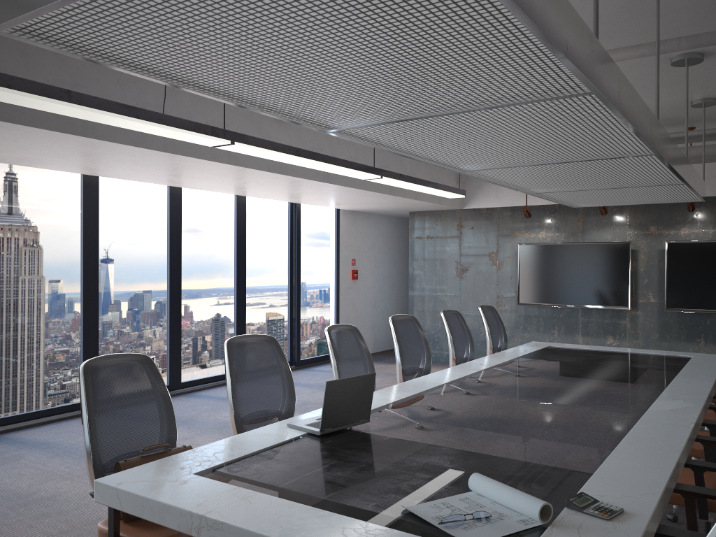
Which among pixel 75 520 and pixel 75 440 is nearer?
pixel 75 520

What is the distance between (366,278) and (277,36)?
9.30 m

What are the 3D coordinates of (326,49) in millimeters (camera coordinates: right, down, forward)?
(-104, -719, 2034)

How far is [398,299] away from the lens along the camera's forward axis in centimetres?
1218

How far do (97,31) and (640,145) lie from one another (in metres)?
3.01

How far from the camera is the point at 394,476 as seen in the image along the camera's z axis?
2.52 meters

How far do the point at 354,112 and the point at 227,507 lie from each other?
1.76m

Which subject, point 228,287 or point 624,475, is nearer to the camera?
point 624,475

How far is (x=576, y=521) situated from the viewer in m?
2.08

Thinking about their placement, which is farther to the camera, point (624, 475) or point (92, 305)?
point (92, 305)

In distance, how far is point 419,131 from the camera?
327cm

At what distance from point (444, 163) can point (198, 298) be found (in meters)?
4.69

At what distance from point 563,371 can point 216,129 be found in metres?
3.29

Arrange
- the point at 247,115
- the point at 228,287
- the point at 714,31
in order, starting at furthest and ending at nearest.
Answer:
the point at 228,287
the point at 247,115
the point at 714,31

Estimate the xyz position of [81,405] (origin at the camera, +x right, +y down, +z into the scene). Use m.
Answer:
(-1.25, 0.62, 2.80)

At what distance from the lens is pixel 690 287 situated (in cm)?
824

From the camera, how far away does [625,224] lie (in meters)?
8.80

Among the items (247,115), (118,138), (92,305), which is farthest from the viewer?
(92,305)

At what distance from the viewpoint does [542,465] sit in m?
2.67

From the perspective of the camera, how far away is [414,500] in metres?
2.27

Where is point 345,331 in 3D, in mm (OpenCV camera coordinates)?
(-96, 464, 4593)

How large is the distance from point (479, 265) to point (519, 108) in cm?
736

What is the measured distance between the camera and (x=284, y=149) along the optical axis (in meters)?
4.79
